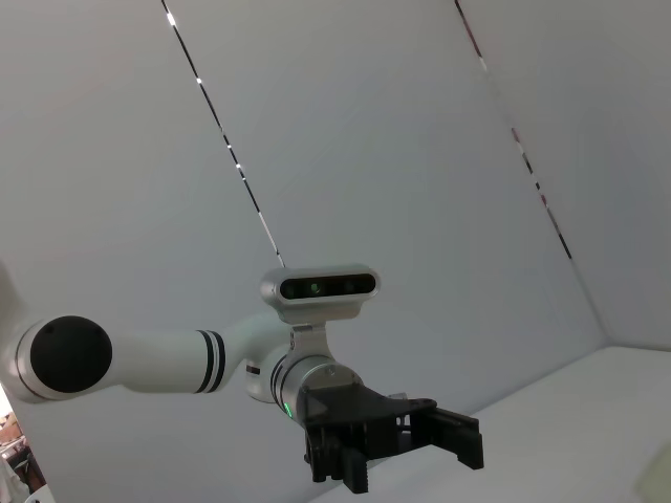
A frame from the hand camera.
Question: Camera-to-pixel (490, 71) range? Answer in a sentence.
Answer: Pixel (490, 71) has a depth from the camera of 96.6 cm.

Question: Need depth of pixel (175, 129) from the camera. Answer in a sentence.
Answer: The photo places pixel (175, 129) at a depth of 90.0 cm.

Question: How far is pixel (23, 46) from me, looking through this camera? Answer in a sentence.
Answer: The camera depth at pixel (23, 46) is 87.4 cm.

Question: I'd like the distance from the camera to pixel (169, 177). Answer in a sentence.
Answer: Pixel (169, 177) lies at roughly 89.8 cm from the camera.

